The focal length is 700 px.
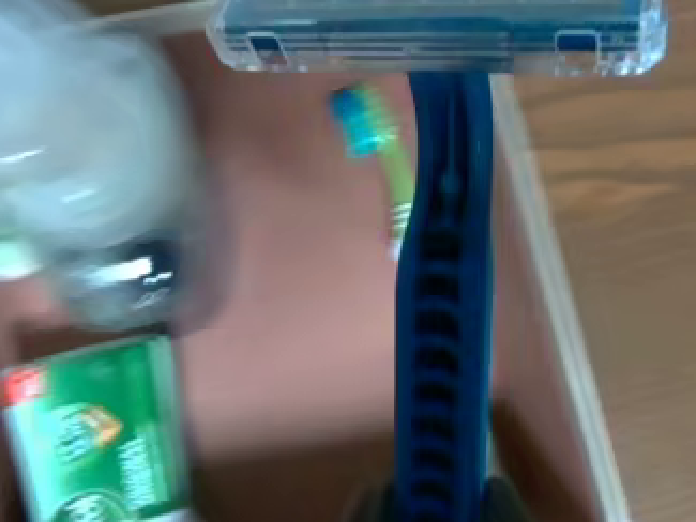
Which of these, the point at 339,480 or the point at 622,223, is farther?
the point at 622,223

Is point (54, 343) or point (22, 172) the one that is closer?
point (22, 172)

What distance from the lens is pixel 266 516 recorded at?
276 mm

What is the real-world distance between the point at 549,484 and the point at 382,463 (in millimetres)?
69

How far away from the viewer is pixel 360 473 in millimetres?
281

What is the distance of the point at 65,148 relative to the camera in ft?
0.496

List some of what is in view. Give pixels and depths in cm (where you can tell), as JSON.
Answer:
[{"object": "container", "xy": [566, 388], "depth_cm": 20.8}, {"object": "blue razor", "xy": [437, 292]}, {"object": "clear bottle", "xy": [50, 123]}, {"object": "green packet", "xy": [101, 463], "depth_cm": 24.5}, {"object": "toothbrush", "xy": [365, 125], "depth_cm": 28.9}]

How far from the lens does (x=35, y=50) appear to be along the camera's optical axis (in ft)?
0.448

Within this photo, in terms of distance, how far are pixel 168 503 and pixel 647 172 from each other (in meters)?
0.243

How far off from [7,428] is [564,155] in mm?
250

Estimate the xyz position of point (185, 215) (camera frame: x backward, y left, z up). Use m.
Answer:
(-0.194, 0.044, 0.012)

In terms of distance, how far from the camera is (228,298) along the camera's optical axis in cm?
28.6

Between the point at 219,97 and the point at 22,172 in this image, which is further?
the point at 219,97

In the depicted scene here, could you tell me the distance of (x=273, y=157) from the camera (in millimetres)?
295

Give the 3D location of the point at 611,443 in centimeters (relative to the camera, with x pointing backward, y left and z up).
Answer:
(-29.0, -11.4, -7.9)

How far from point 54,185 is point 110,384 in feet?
0.385

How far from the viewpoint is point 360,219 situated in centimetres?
29.4

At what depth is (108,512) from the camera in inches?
9.56
